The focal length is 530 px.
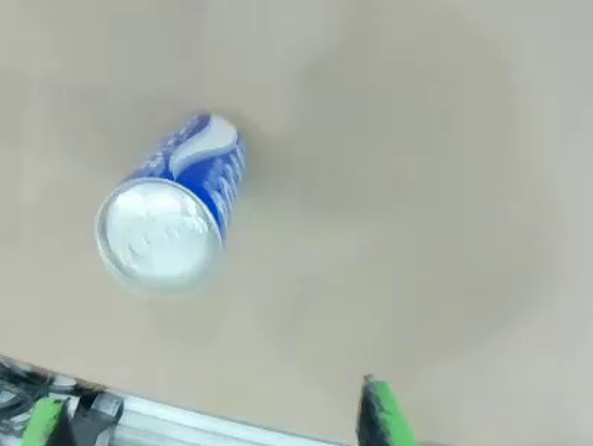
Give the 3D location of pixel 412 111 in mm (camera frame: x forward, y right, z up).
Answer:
(329, 74, 71)

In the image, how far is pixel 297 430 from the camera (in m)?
0.437

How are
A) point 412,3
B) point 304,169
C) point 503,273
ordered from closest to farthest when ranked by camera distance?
point 412,3 → point 304,169 → point 503,273

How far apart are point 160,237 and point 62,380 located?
1.508 ft

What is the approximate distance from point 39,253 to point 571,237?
1.319 ft

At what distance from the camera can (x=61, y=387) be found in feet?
1.883

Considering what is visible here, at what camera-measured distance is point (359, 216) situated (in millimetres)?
359

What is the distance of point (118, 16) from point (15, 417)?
517 millimetres

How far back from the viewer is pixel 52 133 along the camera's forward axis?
1.090 feet

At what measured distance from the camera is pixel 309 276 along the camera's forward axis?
14.86 inches

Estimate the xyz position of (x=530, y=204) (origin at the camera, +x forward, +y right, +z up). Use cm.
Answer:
(35.5, 16.7, 1.5)

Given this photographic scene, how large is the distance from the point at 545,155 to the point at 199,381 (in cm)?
31.6

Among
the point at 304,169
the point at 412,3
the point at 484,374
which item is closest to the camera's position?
the point at 412,3

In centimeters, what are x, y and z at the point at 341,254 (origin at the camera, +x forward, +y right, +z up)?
(37.0, 3.2, -2.2)

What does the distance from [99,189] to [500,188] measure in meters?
0.277

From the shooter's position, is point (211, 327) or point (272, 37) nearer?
point (272, 37)

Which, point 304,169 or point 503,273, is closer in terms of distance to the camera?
point 304,169

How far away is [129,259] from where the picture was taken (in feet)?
0.741

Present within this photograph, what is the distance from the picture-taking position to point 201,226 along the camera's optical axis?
0.723ft

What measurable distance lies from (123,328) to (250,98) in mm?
206

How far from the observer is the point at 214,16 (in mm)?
304

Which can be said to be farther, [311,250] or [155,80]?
[311,250]

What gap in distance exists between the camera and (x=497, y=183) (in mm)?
349
